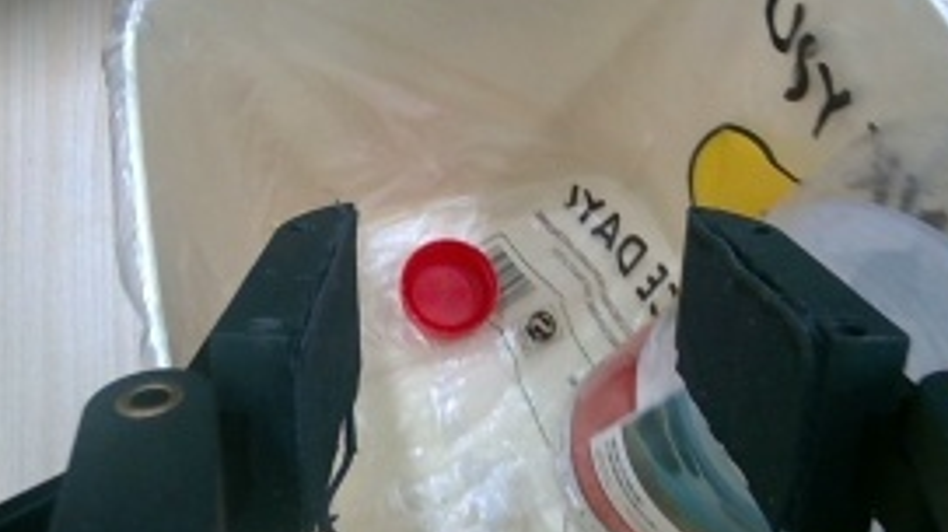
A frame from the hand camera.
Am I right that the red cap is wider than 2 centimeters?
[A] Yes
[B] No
[A] Yes
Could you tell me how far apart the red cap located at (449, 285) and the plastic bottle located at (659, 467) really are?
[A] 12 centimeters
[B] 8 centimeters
[A] 12 centimeters
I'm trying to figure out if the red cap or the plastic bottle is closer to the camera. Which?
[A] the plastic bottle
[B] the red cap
[A] the plastic bottle
